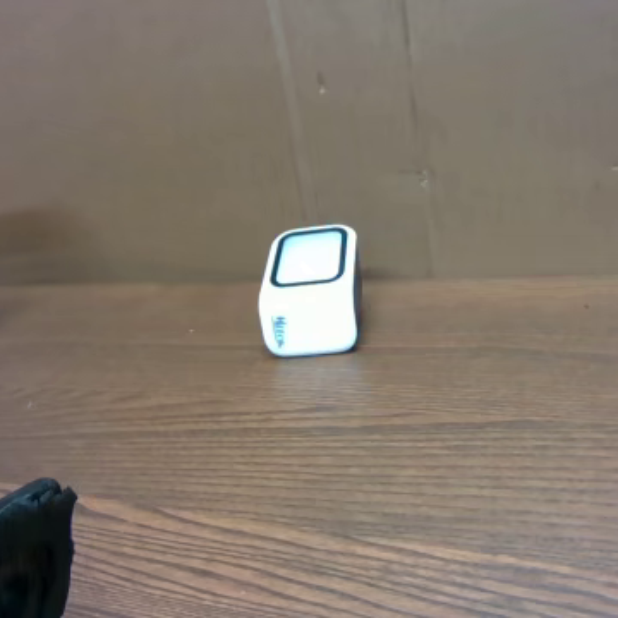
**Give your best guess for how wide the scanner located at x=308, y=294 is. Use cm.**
approx. 9.3cm

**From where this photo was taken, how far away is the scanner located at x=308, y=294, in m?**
approx. 0.508m

